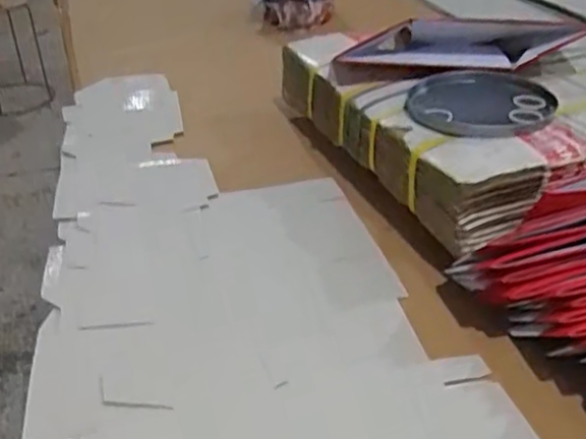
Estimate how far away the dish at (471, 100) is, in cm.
80.3
